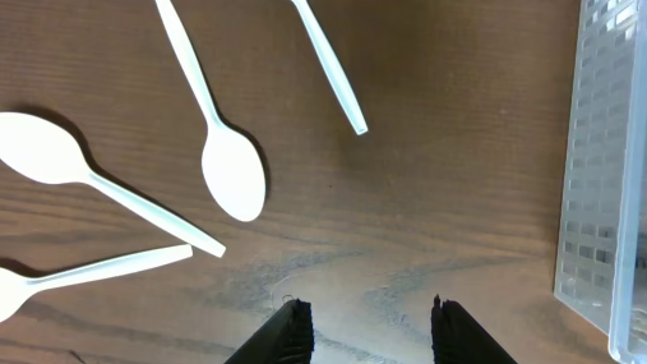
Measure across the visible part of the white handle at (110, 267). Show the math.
True size ≈ 10.6 cm
Endpoints: (32, 285), (191, 250)
Size in the image = √((191 − 32)² + (285 − 250)²) = 163 px
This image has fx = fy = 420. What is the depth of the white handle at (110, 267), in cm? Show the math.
Depth = focal length × true size / size in the image = 420 × 10.6 / 163 = 27.3 cm
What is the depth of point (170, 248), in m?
0.28
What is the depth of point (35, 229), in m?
0.28
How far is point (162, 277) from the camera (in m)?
0.28
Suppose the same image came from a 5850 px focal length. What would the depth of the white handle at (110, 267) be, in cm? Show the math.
Depth = focal length × true size / size in the image = 5850 × 10.6 / 163 = 380.4 cm
